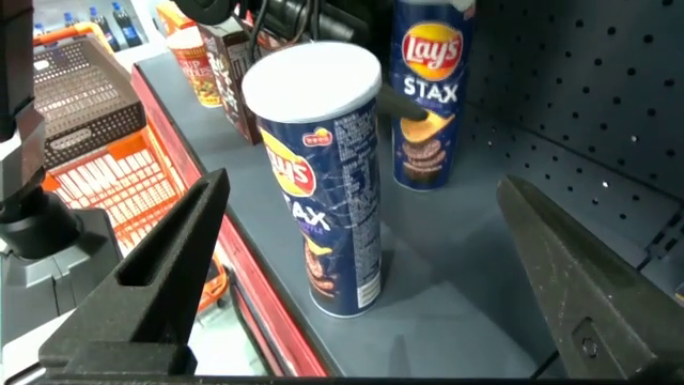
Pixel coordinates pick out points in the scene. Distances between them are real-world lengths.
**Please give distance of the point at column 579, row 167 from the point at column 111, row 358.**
38.9 cm

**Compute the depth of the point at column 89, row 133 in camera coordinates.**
71.0 cm

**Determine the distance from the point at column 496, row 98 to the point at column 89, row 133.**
76.4 cm

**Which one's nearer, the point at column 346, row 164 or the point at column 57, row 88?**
the point at column 346, row 164

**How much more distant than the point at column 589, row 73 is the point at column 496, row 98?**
8.2 cm

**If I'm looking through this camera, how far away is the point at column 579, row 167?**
33.3 cm

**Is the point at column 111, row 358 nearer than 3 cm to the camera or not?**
no

